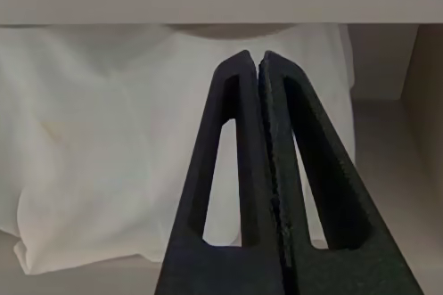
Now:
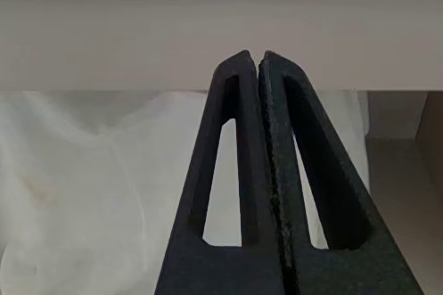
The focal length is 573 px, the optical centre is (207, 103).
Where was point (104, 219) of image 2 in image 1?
[113, 159]
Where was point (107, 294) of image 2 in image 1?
[115, 229]
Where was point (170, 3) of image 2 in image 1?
out of view
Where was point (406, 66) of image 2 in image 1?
out of view
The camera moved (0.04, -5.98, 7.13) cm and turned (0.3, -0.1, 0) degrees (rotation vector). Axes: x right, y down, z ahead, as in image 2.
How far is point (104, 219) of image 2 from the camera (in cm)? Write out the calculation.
Match in image 1: (113, 159)
Lens distortion: small
Corrected for the turn = (113, 159) rotated by (-0.3, 0.1, 0) degrees = (114, 162)
Shift in y = 162 - 219 = -57 px
Pixels from centre = 162 - 103 = 59 px
Depth = (focal length · move down - pixels from centre · move ahead) / shift = (573 · (-5.98) - 59 · 7.13) / (-57) = (-3426.54 - 420.67) / (-57) = -3847.21 / (-57) = 67.5 cm
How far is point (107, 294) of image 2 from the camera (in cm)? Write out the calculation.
Match in image 1: (115, 229)
Lens distortion: small
Corrected for the turn = (115, 229) rotated by (-0.3, 0.1, 0) degrees = (116, 232)
Shift in y = 232 - 294 = -62 px
Pixels from centre = 232 - 103 = 129 px
Depth = (focal length · move down - pixels from centre · move ahead) / shift = (573 · (-5.98) - 129 · 7.13) / (-62) = (-3426.54 - 919.77) / (-62) = -4346.31 / (-62) = 70.1 cm
